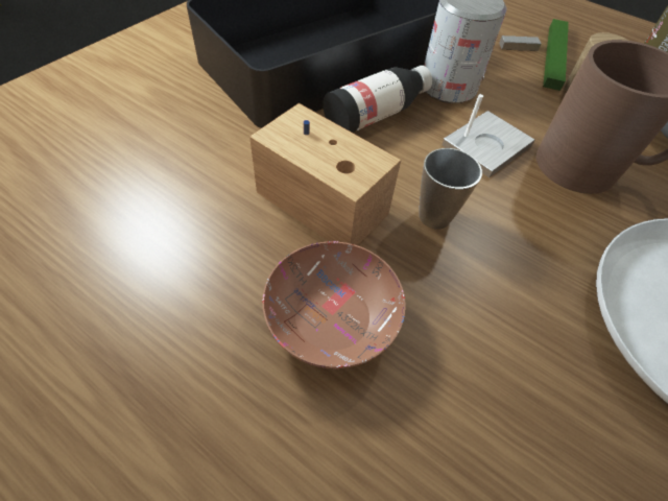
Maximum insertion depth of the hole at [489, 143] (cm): 0.4
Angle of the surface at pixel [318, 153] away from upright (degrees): 90
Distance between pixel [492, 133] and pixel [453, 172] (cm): 12.8
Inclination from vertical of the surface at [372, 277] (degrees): 45
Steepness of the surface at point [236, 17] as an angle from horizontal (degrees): 90
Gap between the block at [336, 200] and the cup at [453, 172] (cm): 2.1
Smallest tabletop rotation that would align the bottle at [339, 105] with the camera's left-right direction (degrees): 36
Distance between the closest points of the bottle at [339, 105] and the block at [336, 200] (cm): 5.4
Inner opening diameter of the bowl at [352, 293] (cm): 10.9
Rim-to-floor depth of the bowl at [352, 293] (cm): 2.8
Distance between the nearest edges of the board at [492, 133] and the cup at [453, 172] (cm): 7.1
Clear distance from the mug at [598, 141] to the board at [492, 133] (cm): 0.7
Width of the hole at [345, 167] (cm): 1.6
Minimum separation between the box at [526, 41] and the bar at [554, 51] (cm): 1.2
